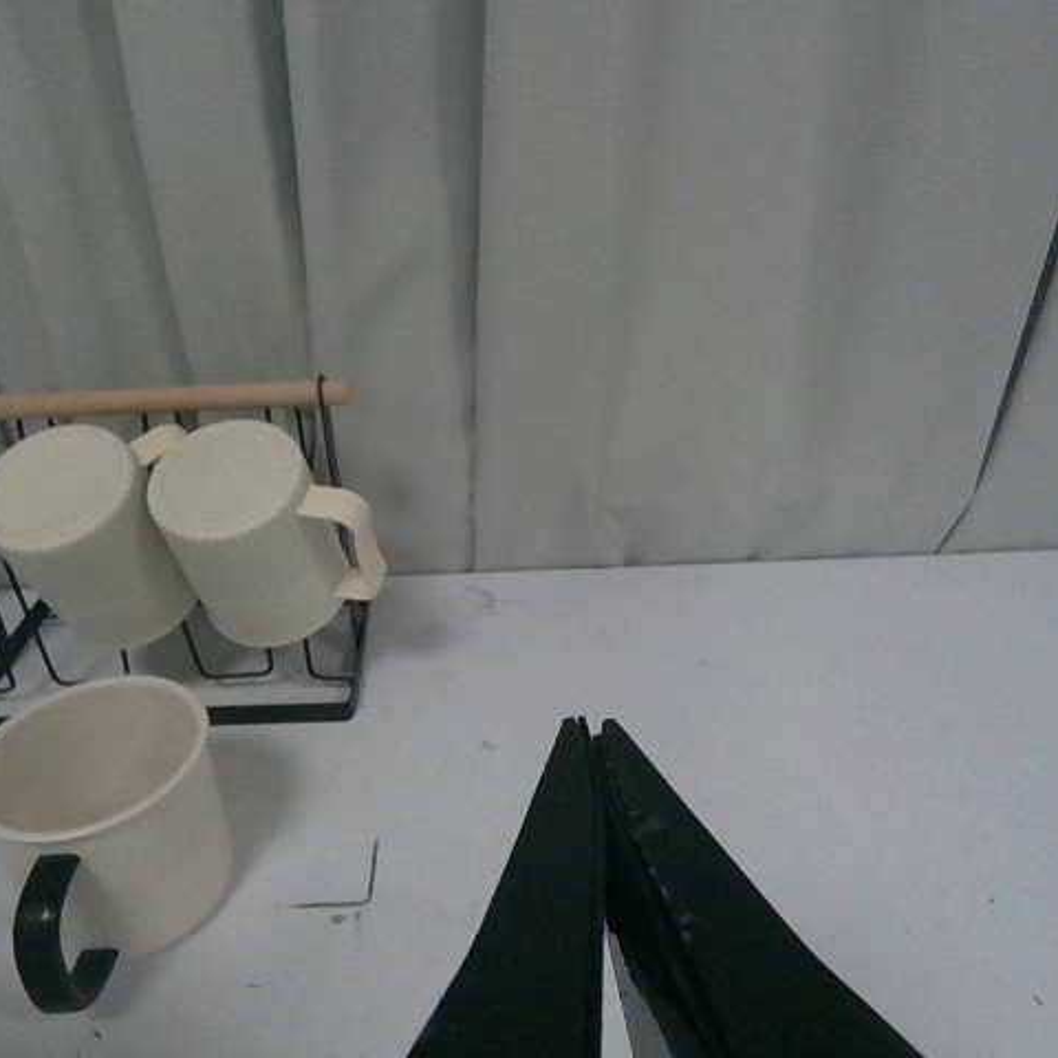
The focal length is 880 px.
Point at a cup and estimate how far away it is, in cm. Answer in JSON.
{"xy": [93, 787], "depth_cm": 40.6}
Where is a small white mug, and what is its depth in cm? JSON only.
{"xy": [58, 505], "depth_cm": 39.7}
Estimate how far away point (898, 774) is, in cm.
45.0
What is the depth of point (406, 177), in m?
0.45
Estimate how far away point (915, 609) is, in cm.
57.7
